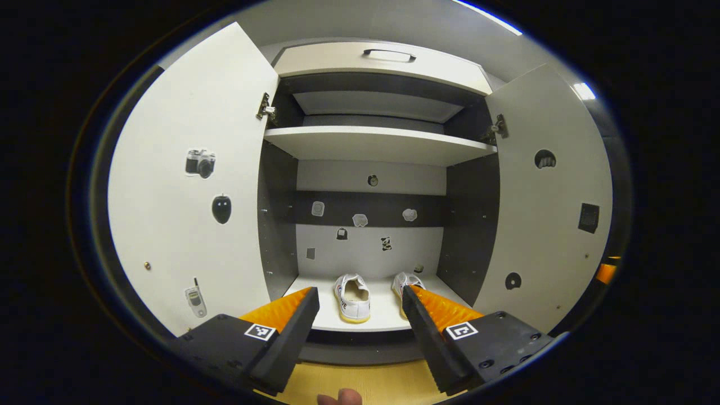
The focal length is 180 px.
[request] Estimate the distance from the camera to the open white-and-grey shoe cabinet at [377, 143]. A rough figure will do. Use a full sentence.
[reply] The open white-and-grey shoe cabinet at [377, 143] is at a depth of 15 inches.
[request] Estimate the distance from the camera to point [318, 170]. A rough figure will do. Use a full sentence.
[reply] Point [318, 170] is at a depth of 22 inches.
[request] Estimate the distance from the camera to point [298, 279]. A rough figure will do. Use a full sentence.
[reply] Point [298, 279] is at a depth of 21 inches.
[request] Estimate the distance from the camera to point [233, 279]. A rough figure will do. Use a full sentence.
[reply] Point [233, 279] is at a depth of 8 inches.
